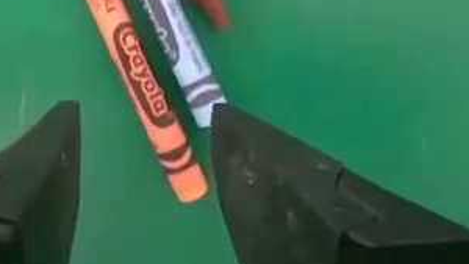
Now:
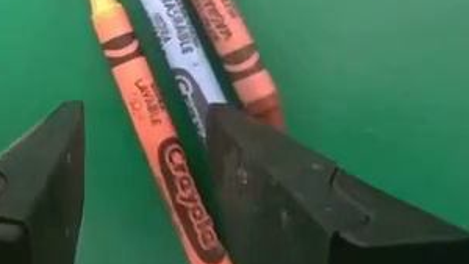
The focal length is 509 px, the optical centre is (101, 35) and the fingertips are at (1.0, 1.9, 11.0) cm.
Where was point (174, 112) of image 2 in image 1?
[127, 0]
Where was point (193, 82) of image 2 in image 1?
out of view
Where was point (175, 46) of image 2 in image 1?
out of view
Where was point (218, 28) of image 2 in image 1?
out of view
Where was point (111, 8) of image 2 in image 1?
out of view
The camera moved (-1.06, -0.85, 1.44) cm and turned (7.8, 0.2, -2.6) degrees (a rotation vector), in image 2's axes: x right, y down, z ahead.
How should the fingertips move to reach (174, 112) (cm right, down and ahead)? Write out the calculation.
In image 1: (127, 0)
Lens distortion: small
Without the rotation = (127, 0) rotated by (-7.8, -0.2, 2.6) degrees = (125, 71)
Disparity in x = 125 - 174 = -49 px
Pixels from centre = 125 - 101 = 24 px
Depth = (focal length * move right - pixels from centre * move ahead) / disparity = (509 * (-1.06) - 24 * 1.44) / (-49) = (-539.54 - 34.56) / (-49) = -574.1 / (-49) = 11.7 cm
Right of the camera = (x - centre x) * depth / focal length = (174 - 101) * 11.7 / 509 = 1.7 cm
Down from the camera = (y - centre y) * depth / focal length = (112 - 35) * 11.7 / 509 = 1.8 cm
From the fingertips = (right, down, depth) - fingertips = (1.7, 1.8, 11.7) - (1.0, 1.9, 11.0) = (0.7, -0.1, 0.7) cm
Between the fingers? maybe
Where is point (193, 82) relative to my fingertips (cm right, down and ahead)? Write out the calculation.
In image 1: out of view, so can't triangulate
Estimated depth ~ 11.2 cm
Right of the camera = (x - centre x) * depth / focal length = (193 - 101) * 11.2 / 509 = 2.0 cm
Down from the camera = (y - centre y) * depth / focal length = (82 - 35) * 11.2 / 509 = 1.0 cm
From the fingertips = (right, down, depth) - fingertips = (2.0, 1.0, 11.2) - (1.0, 1.9, 11.0) = (1.0, -0.9, 0.2) cm
Between the fingers? maybe
